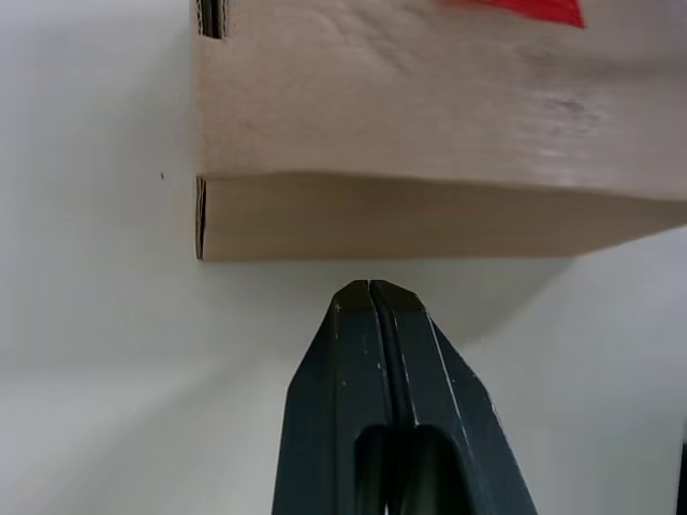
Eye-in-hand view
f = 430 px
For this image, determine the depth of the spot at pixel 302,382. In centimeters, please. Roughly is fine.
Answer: About 6cm from the camera.
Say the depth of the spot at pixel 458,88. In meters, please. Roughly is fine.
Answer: Its depth is about 0.08m.
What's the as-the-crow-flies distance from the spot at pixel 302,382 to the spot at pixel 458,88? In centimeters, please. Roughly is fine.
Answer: Just about 6cm.
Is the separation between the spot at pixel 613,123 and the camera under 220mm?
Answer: yes
